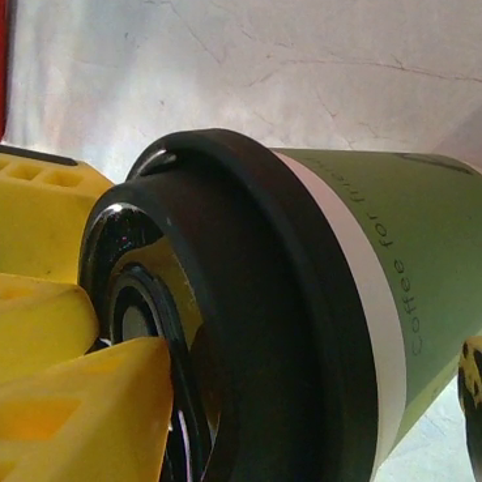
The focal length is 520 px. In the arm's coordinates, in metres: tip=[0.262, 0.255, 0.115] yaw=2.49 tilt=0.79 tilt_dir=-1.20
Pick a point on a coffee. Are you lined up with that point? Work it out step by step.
Coffee: at (433, 235)
Spot straight below the gripper: (317, 363)
Error right in the image ≈ 0.002 m
Error up in the image ≈ 0.017 m
Image right, in the arm's axes = (cos(yaw), sin(yaw)) = (cos(2.49), sin(2.49)) = (-0.795, 0.606)
Image up, in the arm's axes = (-sin(yaw), cos(yaw)) = (-0.606, -0.795)
Move = error right × image right + error up × image up = 0.002 × (-0.795, 0.606) + 0.017 × (-0.606, -0.795) = (-0.012, -0.012) m
Target = tip + move = (0.262, 0.255) + (-0.012, -0.012) = (0.250, 0.243) m
Distance to move = √((-0.012)² + (-0.012)²) = 0.017 m
Lined up (within 0.02 m)? 0.017 < 0.02, so yes
